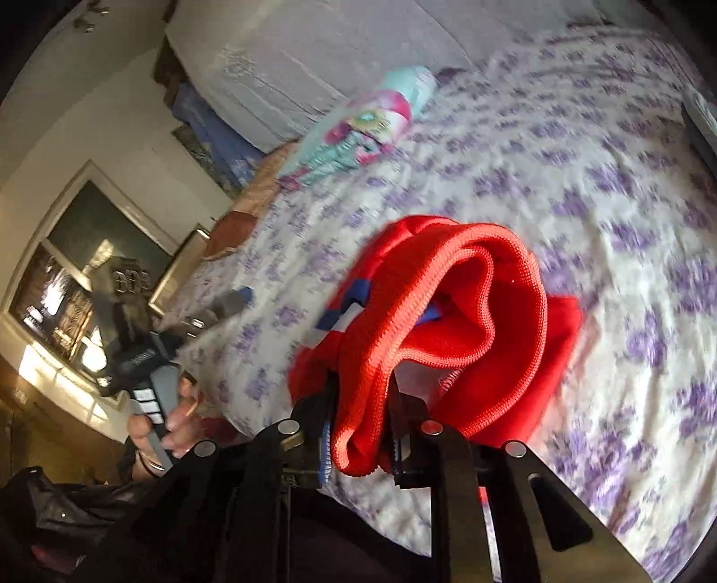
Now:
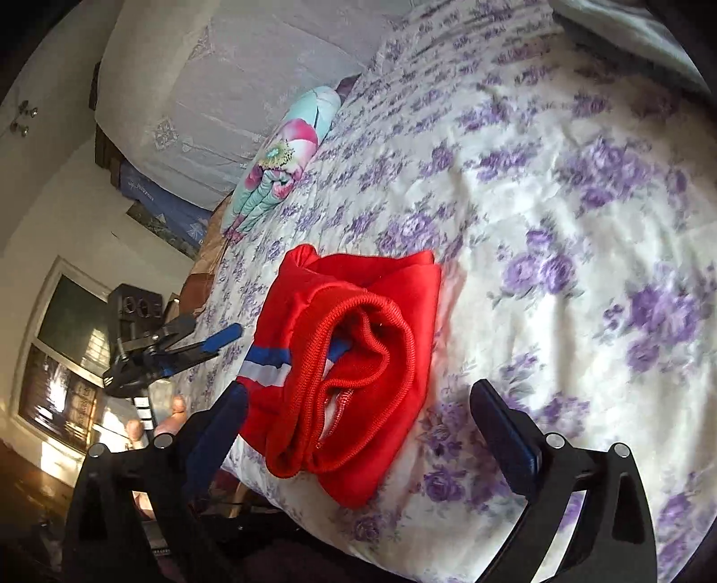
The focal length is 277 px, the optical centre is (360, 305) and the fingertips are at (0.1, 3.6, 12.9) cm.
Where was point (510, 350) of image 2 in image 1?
[622, 401]
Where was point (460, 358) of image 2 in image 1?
[588, 398]
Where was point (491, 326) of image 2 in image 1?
[613, 379]
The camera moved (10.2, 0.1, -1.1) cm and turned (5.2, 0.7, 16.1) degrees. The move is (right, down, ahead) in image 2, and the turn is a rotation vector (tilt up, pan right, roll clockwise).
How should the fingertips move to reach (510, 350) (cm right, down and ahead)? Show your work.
In image 1: (622, 401)
Lens distortion: too large to triangulate
Estimated depth ≈ 11.2 cm
Right of the camera ≈ 6.9 cm
Down from the camera ≈ 2.1 cm
Offset = (right, down, depth) − fingertips = (6.9, 2.1, 11.2) − (0.1, 3.6, 12.9) = (6.8, -1.5, -1.7) cm
Between the fingers? no
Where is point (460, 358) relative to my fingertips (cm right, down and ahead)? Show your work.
In image 1: (588, 398)
Lens distortion: too large to triangulate
Estimated depth ≈ 12.9 cm
Right of the camera ≈ 5.0 cm
Down from the camera ≈ 2.7 cm
Offset = (right, down, depth) − fingertips = (5.0, 2.7, 12.9) − (0.1, 3.6, 12.9) = (4.9, -0.9, 0.0) cm
Between the fingers? maybe
